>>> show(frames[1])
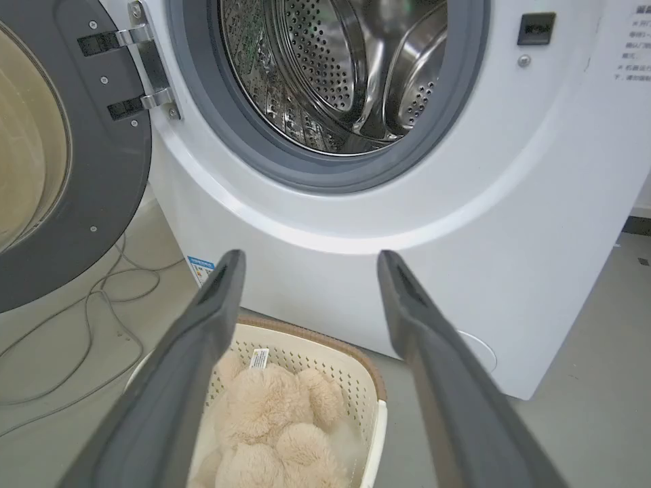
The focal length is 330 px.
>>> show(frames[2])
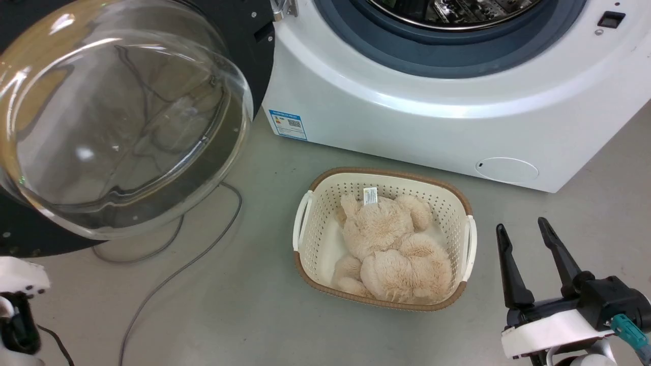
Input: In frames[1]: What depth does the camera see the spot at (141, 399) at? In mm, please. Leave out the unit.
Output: 62
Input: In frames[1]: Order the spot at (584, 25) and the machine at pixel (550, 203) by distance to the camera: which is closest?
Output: spot at (584, 25)
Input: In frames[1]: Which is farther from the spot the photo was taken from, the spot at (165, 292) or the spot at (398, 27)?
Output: spot at (165, 292)
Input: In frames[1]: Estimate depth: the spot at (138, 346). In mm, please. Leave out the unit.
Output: 658
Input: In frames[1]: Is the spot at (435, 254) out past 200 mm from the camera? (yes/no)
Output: Yes
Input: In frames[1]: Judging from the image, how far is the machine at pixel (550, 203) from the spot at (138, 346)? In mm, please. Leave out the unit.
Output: 725
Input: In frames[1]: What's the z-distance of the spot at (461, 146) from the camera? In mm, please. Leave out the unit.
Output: 320
